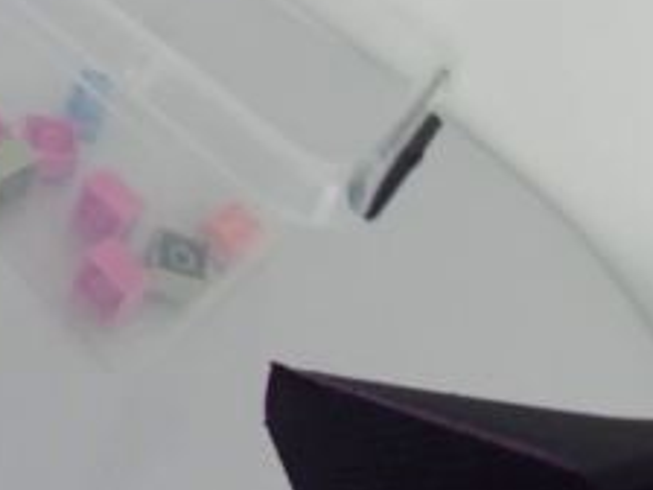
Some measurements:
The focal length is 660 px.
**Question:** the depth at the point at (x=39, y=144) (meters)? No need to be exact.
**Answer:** ~0.24m

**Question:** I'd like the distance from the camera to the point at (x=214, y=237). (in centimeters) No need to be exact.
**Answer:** ~22cm

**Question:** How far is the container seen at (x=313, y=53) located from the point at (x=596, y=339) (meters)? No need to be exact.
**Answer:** ~0.41m

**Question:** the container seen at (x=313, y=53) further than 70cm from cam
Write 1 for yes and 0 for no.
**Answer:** 0

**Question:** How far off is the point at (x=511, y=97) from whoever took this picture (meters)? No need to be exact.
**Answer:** ~0.67m

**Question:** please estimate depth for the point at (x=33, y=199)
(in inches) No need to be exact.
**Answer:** ~11in

